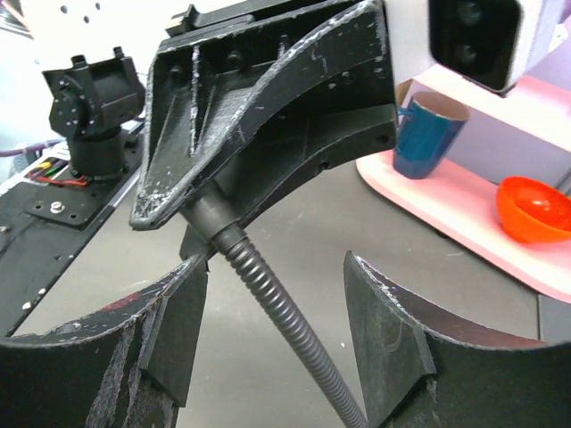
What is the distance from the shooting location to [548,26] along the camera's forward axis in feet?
0.411

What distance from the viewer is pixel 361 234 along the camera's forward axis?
18.59 inches

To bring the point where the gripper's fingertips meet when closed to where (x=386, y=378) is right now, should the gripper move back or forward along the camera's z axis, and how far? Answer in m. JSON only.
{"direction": "back", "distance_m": 0.060}

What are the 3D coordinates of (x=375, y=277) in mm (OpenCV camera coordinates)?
(29, 20, 114)

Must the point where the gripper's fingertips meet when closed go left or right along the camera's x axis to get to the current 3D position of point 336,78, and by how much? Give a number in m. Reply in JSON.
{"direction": "right", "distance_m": 0.027}

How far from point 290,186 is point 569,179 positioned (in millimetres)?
665

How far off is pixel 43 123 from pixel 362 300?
577mm

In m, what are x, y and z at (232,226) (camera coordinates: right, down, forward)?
(-0.022, 0.004, 0.146)

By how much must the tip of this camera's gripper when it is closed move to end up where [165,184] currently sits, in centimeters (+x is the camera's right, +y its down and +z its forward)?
(-4.3, -3.3, -1.4)

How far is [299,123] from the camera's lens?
0.182 metres

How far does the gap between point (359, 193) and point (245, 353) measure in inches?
12.24

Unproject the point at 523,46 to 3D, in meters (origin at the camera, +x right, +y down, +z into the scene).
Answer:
(0.087, -0.062, 0.126)

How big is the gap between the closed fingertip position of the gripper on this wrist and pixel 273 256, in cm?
26.5

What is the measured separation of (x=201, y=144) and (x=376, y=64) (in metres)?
0.083

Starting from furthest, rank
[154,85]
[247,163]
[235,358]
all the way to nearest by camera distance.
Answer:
[235,358] → [247,163] → [154,85]

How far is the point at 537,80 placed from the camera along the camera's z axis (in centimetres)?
46.9

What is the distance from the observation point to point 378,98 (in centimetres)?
16.7

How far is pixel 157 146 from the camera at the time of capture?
0.485ft

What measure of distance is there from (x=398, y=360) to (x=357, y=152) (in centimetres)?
12.2

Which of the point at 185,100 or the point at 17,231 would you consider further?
the point at 17,231

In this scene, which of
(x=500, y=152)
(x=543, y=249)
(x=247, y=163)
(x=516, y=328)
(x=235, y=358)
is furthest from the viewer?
(x=500, y=152)

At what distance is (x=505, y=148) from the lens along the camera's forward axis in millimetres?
613

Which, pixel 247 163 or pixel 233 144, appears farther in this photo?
pixel 247 163

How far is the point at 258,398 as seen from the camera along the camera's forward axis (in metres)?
0.293

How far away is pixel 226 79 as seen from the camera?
0.153 m

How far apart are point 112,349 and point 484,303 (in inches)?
18.08

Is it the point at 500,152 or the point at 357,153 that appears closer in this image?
the point at 357,153
